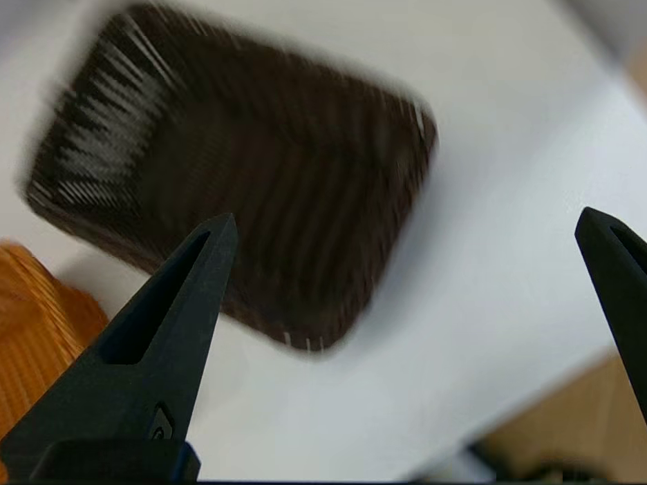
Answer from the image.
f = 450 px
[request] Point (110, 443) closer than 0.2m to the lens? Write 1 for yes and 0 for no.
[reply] 1
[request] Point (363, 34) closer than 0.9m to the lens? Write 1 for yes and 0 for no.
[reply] 1
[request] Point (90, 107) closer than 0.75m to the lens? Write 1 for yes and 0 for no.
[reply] 1
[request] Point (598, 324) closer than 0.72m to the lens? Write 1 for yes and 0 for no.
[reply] 1
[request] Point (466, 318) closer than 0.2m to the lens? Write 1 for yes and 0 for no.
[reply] 0
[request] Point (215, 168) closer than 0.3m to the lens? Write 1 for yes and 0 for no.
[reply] 0
